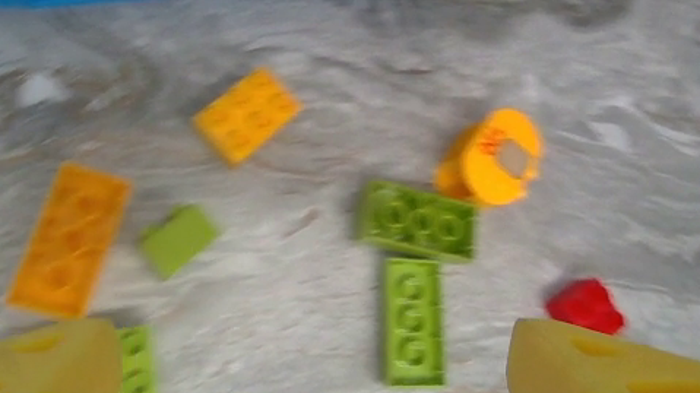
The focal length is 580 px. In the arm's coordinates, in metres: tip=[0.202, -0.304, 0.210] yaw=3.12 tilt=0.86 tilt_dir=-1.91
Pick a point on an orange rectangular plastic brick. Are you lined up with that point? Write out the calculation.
Orange rectangular plastic brick: pixel (79, 222)
Spot straight below the gripper: (169, 349)
Error right in the picture ≈ -0.045 m
Error up in the picture ≈ 0.052 m
Picture right, in the arm's axes = (cos(yaw), sin(yaw)) = (cos(3.12), sin(3.12)) = (-1.000, 0.022)
Picture up, in the arm's axes = (-sin(yaw), cos(yaw)) = (-0.022, -1.000)
Move = error right · picture right + error up · picture up = -0.045 · (-1.000, 0.022) + 0.052 · (-0.022, -1.000) = (0.044, -0.053) m
Target = tip + move = (0.202, -0.304) + (0.044, -0.053) = (0.246, -0.357) m
Length of the move = √(0.044² + (-0.053)²) = 0.069 m
Lined up (within 0.02 m)? 0.069 ≥ 0.02, so no
